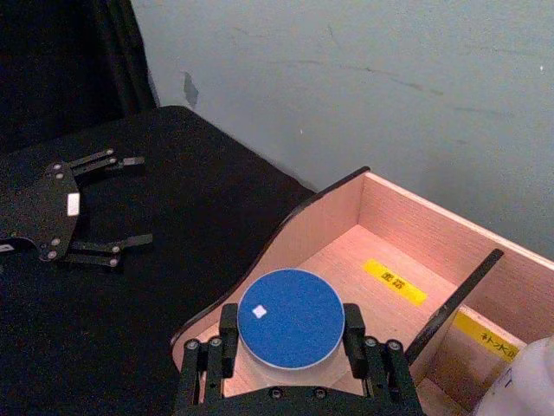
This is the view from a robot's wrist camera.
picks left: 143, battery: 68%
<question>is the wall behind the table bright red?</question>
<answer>No, it's a greyish colour.</answer>
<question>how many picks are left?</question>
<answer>143 picks</answer>
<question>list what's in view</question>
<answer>A wooden box with compartments, yellow labels, a blue-lidded container, a white object, black gripper parts, a black cloth and a grey wall.</answer>
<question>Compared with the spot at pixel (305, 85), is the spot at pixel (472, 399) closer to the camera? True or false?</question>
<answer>True.</answer>
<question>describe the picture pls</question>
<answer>A black gripper holds a round container by its sides over a wooden compartment box, with another black gripper on the left over a black cloth and a grey wall behind.</answer>
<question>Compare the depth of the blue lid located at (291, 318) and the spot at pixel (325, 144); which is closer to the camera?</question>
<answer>The blue lid located at (291, 318).</answer>
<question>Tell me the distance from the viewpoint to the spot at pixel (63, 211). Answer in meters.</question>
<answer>Roughly 0.257 meters.</answer>
